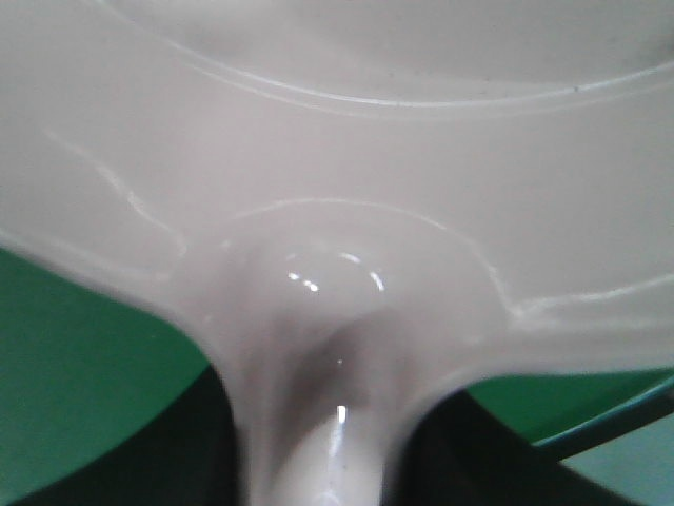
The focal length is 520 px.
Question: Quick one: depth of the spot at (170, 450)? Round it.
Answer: 7cm

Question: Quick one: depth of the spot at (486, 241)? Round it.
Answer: 12cm

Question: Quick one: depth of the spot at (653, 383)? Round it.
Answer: 17cm

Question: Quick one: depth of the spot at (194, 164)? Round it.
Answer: 12cm

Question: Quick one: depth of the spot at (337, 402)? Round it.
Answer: 10cm

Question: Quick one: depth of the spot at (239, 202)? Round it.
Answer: 12cm

